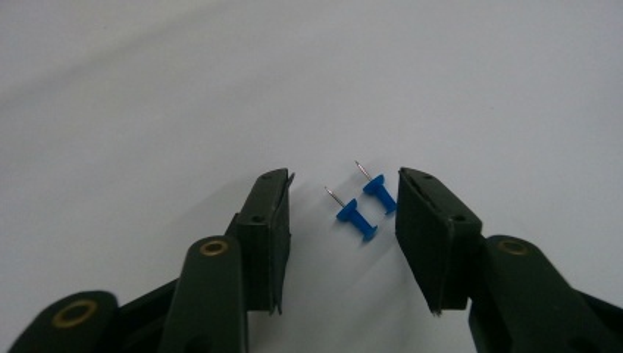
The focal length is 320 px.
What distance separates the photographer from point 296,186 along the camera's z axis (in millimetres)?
117

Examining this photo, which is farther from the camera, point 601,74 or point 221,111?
point 601,74

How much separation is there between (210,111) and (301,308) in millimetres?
82

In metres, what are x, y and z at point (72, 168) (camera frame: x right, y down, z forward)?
(-0.086, -0.003, 0.113)

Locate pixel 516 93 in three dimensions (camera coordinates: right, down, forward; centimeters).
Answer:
(9.4, -3.8, 14.5)

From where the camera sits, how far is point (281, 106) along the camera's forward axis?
132mm

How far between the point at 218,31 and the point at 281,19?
0.031 m

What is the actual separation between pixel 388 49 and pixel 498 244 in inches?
4.43

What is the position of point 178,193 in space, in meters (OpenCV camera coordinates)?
(-0.047, 0.006, 0.112)

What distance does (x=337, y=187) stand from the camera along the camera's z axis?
0.118 m

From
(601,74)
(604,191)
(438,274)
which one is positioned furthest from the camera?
(601,74)

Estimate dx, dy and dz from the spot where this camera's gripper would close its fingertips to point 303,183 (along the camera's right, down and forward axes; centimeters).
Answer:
(-1.3, -0.5, 0.4)

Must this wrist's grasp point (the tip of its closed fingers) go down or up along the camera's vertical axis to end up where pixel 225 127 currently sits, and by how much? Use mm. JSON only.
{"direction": "up", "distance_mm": 27}

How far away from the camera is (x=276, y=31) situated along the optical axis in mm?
150

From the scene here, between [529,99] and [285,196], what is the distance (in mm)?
127

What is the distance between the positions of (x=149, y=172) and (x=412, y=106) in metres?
0.108

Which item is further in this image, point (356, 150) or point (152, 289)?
point (356, 150)

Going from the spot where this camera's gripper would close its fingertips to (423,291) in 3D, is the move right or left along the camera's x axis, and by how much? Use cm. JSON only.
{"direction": "right", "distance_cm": 1.8}

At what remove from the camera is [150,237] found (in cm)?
10.5

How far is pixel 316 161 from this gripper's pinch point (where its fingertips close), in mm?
18

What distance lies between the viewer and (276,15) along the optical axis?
15.5 centimetres

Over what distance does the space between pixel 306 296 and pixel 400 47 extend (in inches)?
4.74

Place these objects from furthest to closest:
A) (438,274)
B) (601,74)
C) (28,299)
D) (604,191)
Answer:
1. (601,74)
2. (604,191)
3. (28,299)
4. (438,274)

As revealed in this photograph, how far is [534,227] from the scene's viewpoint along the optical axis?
0.118 m

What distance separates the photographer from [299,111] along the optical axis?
132 millimetres

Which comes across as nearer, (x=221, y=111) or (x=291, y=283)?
(x=291, y=283)

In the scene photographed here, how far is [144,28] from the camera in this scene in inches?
5.69
